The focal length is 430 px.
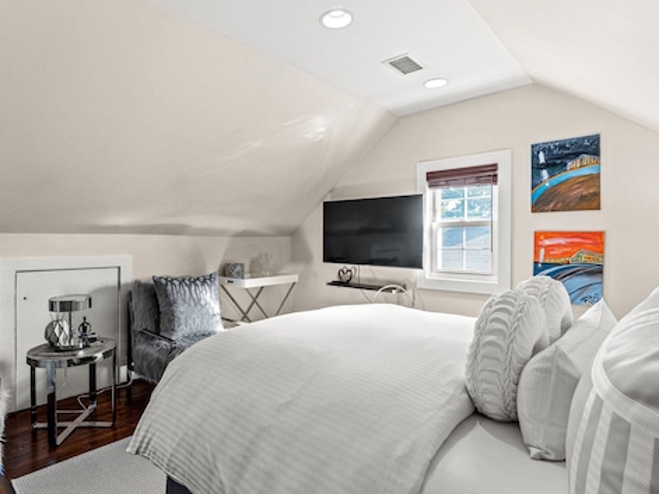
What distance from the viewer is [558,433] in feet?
3.71

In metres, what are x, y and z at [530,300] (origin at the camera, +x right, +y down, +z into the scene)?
(0.61, 0.16, 1.37)

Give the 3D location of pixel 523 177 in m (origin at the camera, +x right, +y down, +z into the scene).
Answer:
(1.48, -0.54, 3.42)

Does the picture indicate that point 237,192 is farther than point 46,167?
Yes

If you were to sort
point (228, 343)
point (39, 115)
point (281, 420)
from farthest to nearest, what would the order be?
1. point (39, 115)
2. point (228, 343)
3. point (281, 420)

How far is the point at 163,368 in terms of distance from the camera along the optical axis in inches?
124

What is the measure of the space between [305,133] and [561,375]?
115 inches

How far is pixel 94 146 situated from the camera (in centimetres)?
267

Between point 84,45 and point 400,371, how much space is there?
2155 mm

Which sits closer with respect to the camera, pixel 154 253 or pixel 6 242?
pixel 6 242

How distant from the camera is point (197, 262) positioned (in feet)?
13.8

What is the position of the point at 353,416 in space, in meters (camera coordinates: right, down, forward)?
(0.07, 0.49, 1.27)

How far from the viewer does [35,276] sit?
3036 millimetres

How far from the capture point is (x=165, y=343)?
328 centimetres

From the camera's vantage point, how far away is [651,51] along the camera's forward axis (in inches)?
68.0

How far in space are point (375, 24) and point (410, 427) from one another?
2058 millimetres

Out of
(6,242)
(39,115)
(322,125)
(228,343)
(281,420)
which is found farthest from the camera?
(322,125)

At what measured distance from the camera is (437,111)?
12.7 feet

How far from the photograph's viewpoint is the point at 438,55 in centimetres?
279

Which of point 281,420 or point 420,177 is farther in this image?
point 420,177

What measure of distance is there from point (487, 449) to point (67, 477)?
2.19m

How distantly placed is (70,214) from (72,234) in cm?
27

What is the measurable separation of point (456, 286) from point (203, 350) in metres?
2.53
